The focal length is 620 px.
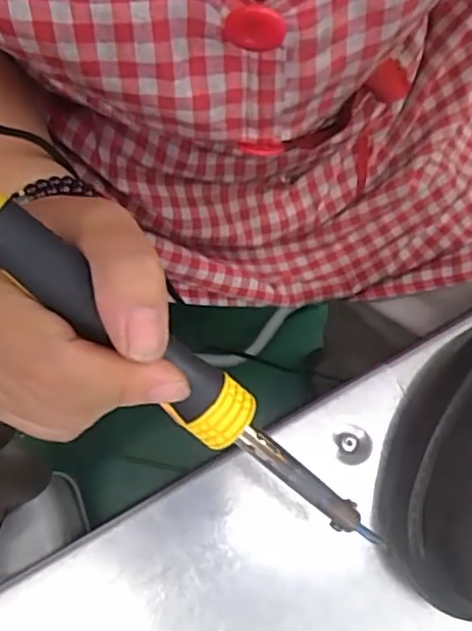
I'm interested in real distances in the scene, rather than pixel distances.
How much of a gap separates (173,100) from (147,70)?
18 mm

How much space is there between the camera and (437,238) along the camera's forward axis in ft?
1.753

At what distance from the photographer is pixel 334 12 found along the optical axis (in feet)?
0.857

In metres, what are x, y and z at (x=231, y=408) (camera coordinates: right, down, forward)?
(-0.002, 0.032, 0.210)

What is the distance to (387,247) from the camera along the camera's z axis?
0.522 metres

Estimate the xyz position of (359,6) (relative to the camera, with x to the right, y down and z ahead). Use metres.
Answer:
(0.050, -0.128, 0.263)

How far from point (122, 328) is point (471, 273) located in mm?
449

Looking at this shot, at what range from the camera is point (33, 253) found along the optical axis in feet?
0.586

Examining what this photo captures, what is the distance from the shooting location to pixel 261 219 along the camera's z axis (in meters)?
0.497

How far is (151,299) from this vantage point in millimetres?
184

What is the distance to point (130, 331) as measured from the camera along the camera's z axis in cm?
17.8

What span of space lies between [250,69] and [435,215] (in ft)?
0.968

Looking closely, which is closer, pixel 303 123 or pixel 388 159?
pixel 303 123

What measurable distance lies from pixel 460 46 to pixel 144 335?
403 mm

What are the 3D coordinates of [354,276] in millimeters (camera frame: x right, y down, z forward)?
(99, -33, 532)

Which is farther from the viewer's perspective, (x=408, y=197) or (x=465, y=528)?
(x=408, y=197)

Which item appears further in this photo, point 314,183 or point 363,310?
point 363,310

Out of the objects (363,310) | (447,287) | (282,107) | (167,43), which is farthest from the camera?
(363,310)

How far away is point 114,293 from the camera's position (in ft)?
0.587

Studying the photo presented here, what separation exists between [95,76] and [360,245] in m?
0.322

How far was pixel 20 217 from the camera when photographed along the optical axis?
7.03 inches

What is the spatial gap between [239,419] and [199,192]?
28.8 centimetres

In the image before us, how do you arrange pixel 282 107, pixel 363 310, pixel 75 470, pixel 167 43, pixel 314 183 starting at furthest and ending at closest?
pixel 75 470, pixel 363 310, pixel 314 183, pixel 282 107, pixel 167 43
